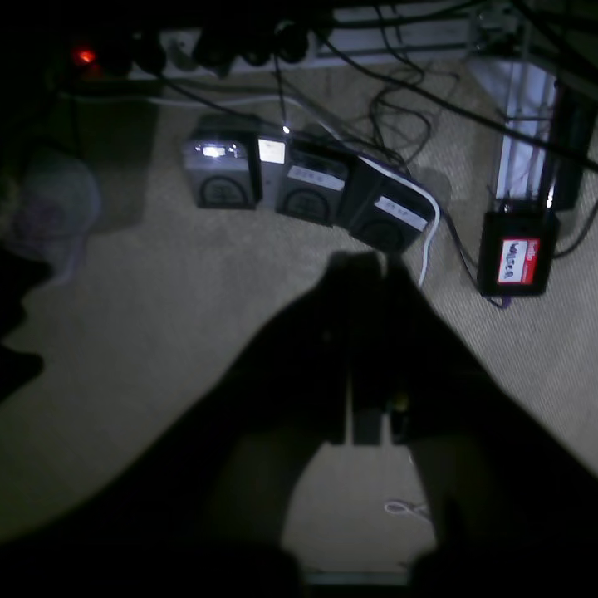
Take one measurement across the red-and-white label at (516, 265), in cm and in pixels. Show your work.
True size ≈ 6.9 cm
Edges: (514, 284), (521, 238)
Apparent size = sqrt((521 - 514)^2 + (284 - 238)^2) = 47 px
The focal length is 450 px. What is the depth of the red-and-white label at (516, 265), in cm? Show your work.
Distance from the camera = focal length * true size / apparent size = 450 * 6.9 / 47 = 66.1 cm
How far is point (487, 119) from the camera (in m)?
0.58
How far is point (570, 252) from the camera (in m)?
0.70
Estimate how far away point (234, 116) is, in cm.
59.7
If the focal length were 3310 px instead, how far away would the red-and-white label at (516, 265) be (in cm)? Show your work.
Distance from the camera = focal length * true size / apparent size = 3310 * 6.9 / 47 = 485.9 cm
